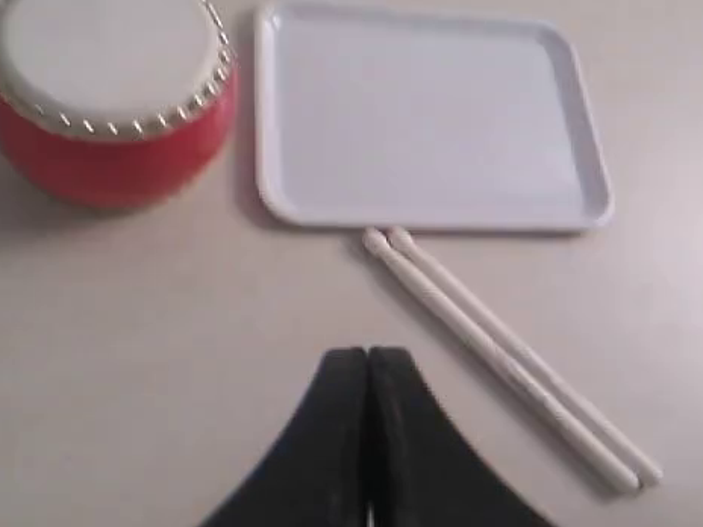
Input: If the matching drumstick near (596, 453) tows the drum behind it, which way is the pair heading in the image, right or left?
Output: right
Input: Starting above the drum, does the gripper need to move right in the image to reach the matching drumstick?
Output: yes
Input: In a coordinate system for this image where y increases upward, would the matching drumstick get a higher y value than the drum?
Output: no
